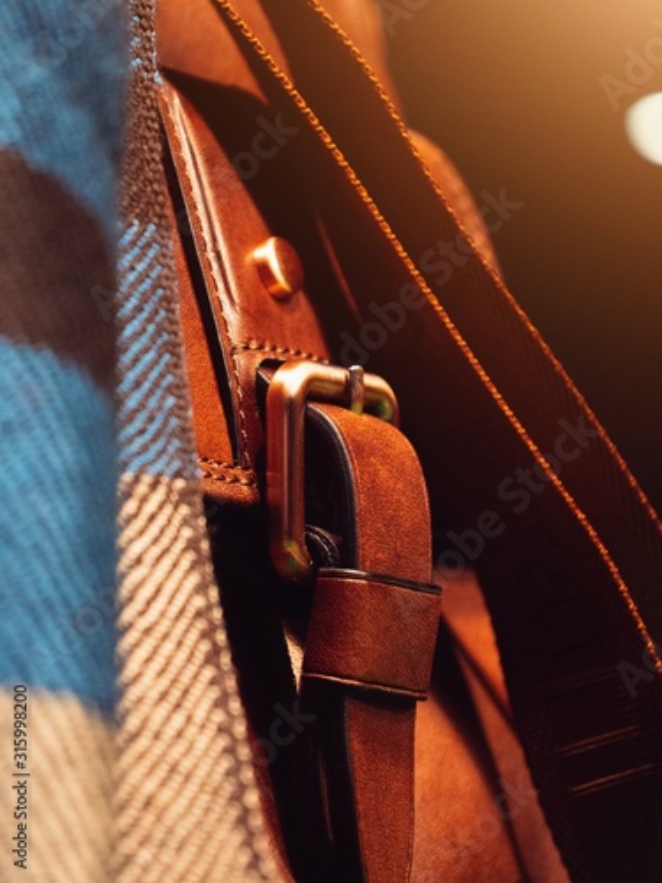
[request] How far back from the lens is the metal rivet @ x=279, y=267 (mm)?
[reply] About 304 mm.
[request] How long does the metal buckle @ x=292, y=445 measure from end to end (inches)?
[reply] That's around 1.4 in.
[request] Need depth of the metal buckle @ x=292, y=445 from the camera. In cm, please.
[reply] 27.2 cm.
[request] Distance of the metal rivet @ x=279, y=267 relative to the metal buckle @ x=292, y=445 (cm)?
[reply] Best guess: 4.6 cm.
